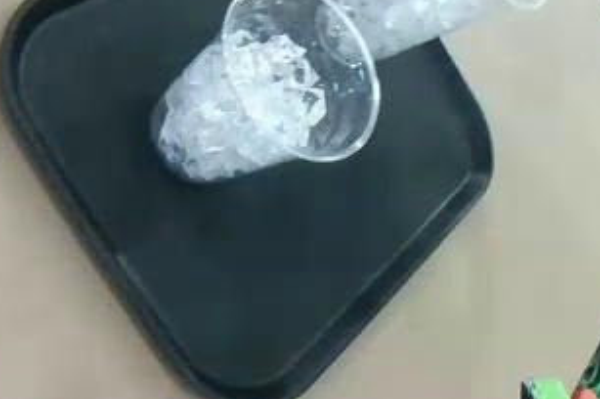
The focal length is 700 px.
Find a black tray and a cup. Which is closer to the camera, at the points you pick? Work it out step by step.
Black tray: pixel (251, 276), depth ≈ 41.0 cm
Cup: pixel (282, 88), depth ≈ 34.9 cm
Depths: 34.9 < 41.0
Answer: cup
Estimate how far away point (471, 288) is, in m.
0.538
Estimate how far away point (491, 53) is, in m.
0.626
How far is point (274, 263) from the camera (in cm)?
42.3
